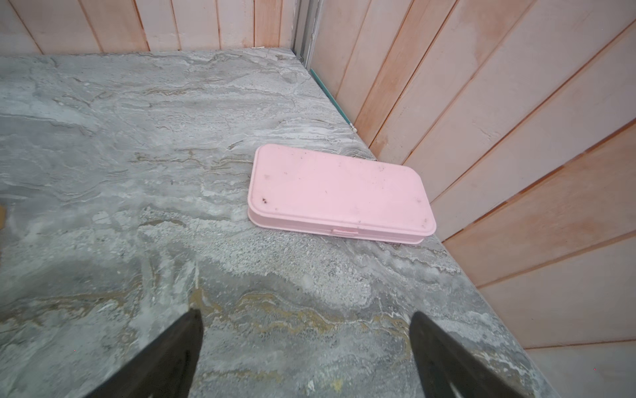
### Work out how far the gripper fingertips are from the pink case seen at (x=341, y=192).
Roughly 16.1 cm.

